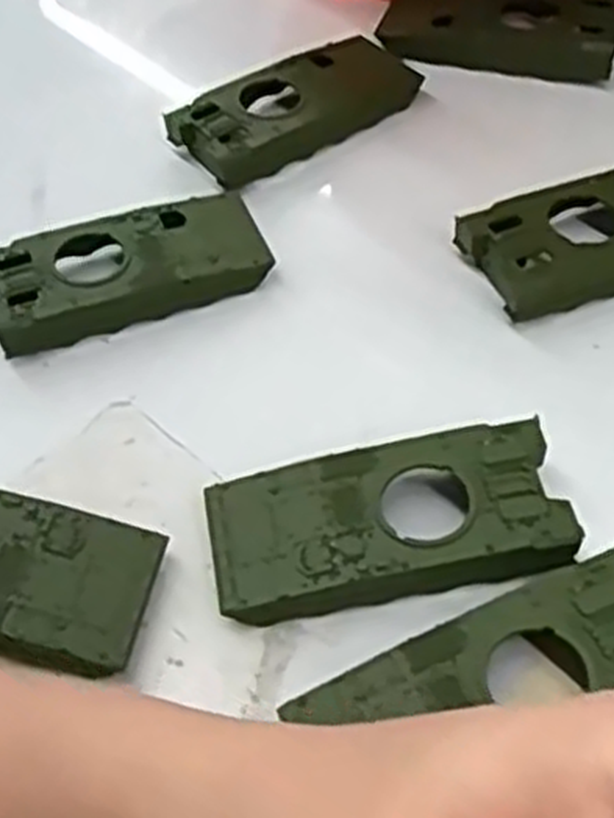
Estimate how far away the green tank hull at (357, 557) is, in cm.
31.6
